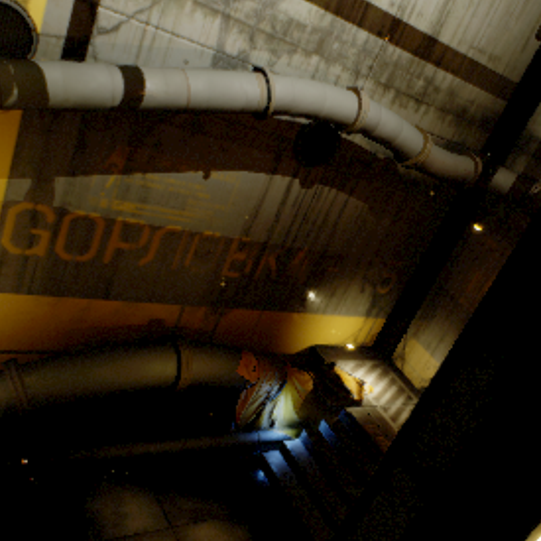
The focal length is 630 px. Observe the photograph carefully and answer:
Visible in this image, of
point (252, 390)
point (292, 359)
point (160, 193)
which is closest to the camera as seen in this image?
point (160, 193)

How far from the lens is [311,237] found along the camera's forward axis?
1151 cm

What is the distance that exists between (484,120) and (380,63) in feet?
9.66

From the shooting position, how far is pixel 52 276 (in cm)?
961

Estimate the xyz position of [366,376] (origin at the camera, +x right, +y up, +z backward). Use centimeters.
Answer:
(207, -226, -1284)

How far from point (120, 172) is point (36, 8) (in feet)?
7.22

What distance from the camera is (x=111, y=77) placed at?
7.31 m

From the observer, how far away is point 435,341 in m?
13.0

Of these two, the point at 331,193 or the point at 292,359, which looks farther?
the point at 292,359

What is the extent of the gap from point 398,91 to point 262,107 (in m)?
3.39

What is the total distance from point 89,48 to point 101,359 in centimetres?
415

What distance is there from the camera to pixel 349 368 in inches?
506

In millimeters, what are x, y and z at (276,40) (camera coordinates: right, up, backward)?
(160, 3129, -9199)

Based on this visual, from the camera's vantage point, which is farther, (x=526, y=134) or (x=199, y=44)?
(x=526, y=134)

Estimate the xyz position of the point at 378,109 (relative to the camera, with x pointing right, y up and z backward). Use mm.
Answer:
(1607, 2257, -9177)

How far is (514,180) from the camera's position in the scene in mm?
10868

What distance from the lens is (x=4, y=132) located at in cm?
830

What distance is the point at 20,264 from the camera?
930 cm

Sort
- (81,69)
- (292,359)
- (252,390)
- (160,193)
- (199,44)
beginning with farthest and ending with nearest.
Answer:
1. (292,359)
2. (252,390)
3. (160,193)
4. (199,44)
5. (81,69)

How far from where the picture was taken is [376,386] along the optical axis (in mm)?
12631

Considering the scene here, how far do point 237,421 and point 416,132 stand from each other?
5.75 meters

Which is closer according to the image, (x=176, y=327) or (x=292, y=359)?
(x=176, y=327)

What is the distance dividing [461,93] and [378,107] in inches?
114
